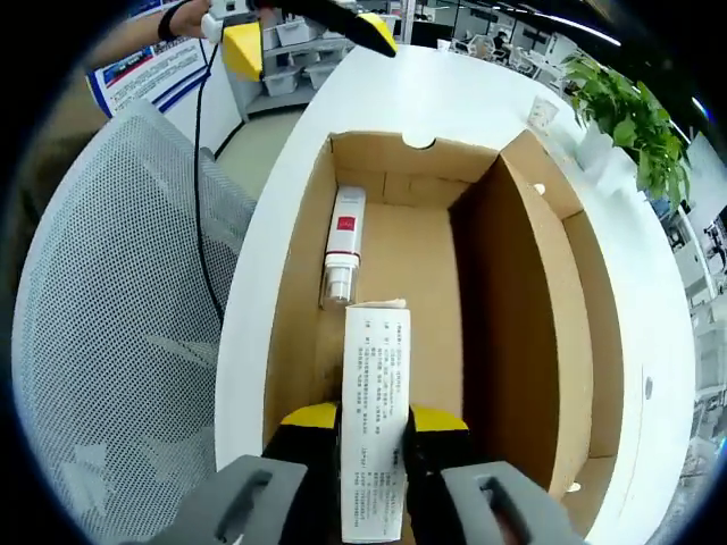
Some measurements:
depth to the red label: 20.0 cm
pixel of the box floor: (422, 273)
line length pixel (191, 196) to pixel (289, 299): 17.1 cm
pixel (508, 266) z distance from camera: 16.5 cm
